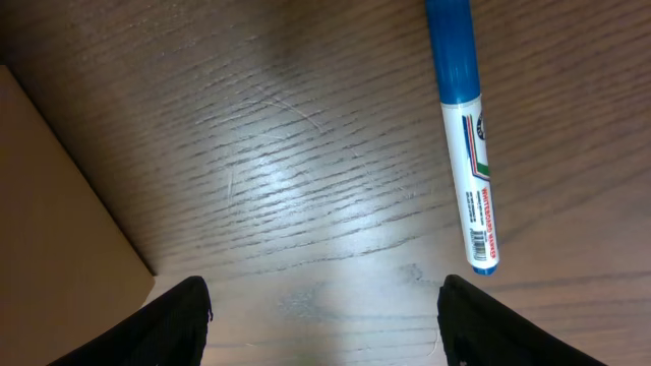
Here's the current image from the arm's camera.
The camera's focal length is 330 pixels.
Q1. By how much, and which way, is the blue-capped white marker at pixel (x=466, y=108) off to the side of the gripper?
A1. Right by 5.5 cm

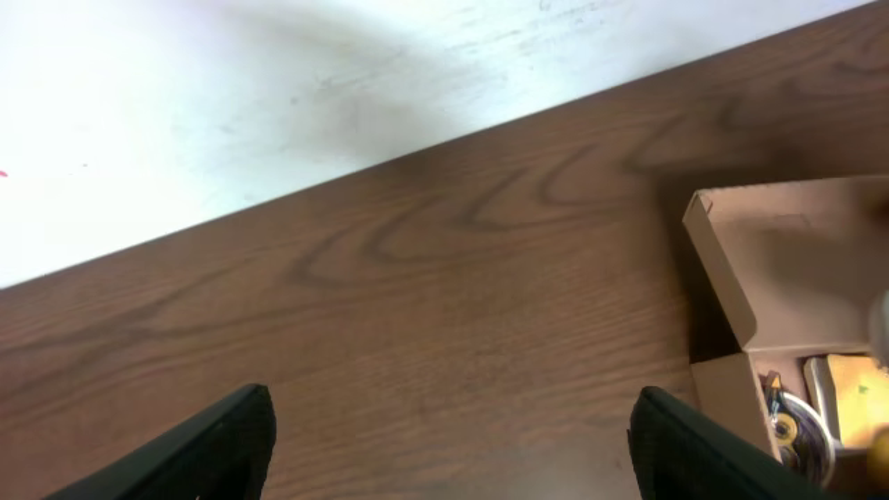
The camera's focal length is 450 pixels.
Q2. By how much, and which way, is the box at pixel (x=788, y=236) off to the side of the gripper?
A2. Right by 30.3 cm

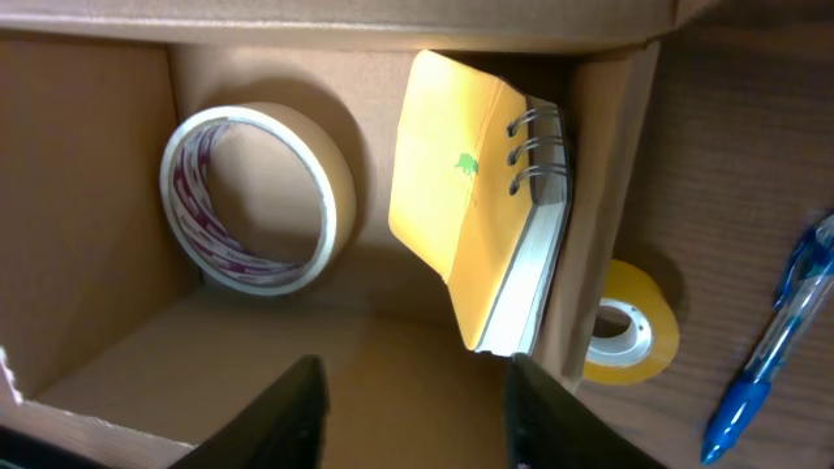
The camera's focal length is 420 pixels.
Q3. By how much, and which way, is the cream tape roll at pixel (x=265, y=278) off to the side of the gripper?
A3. Left by 7.5 cm

